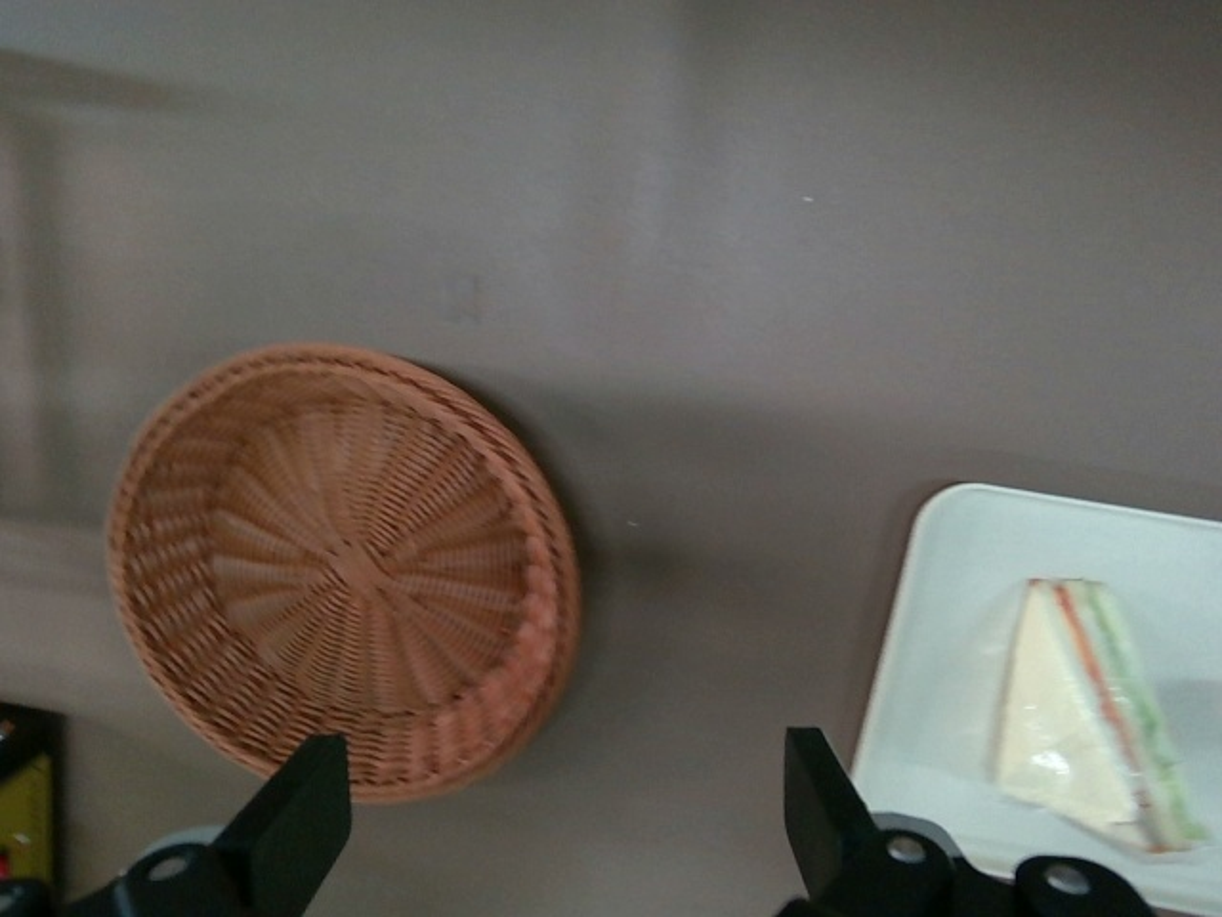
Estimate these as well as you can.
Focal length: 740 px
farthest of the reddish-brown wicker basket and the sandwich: the reddish-brown wicker basket
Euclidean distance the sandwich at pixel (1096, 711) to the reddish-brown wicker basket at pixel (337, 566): 0.460 m
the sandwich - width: 0.104 m
